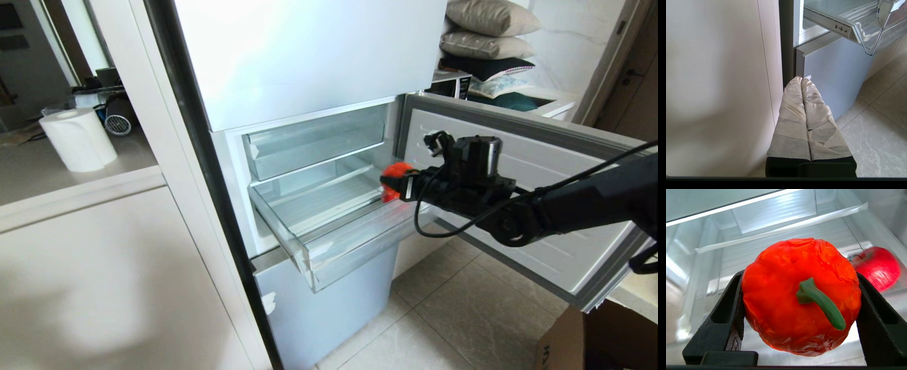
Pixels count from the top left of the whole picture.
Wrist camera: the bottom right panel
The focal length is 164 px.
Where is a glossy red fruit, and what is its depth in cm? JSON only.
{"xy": [877, 267], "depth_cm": 28.3}
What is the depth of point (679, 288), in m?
0.36
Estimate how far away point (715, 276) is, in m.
0.45
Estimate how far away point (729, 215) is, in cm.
51.0
